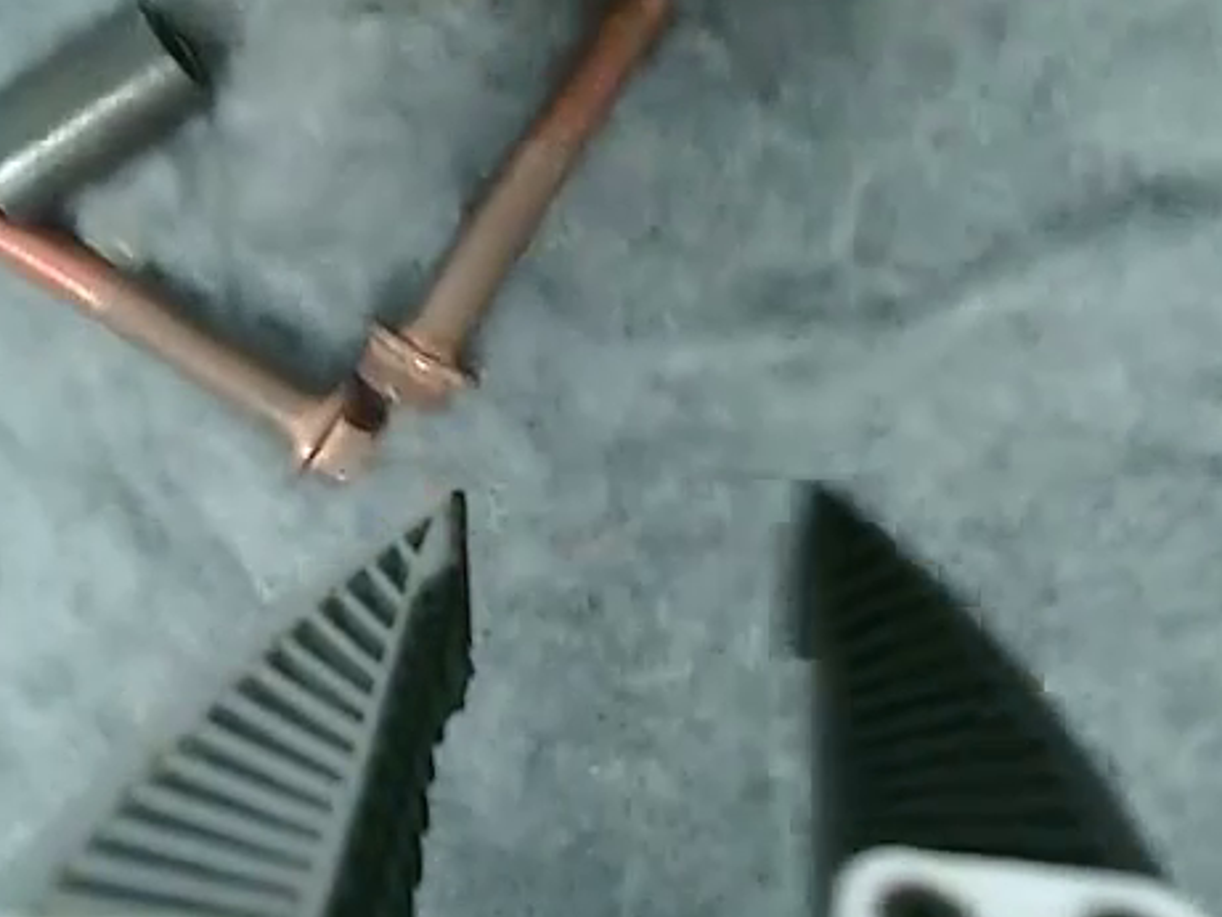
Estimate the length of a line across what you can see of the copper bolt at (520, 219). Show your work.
Actual size ≈ 7.3 cm
Endpoints: (388, 399), (669, 20)
Size in the image = √((669 - 388)² + (399 - 20)²) = 472 px
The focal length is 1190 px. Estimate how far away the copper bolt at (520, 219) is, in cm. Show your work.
Distance = focal length × actual size / size in the image = 1190 × 7.3 / 472 = 18.4 cm
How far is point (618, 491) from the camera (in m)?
0.20
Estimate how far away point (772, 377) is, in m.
0.19
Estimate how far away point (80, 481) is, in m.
0.20
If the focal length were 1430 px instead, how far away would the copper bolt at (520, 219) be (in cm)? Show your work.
Distance = focal length × actual size / size in the image = 1430 × 7.3 / 472 = 22.1 cm
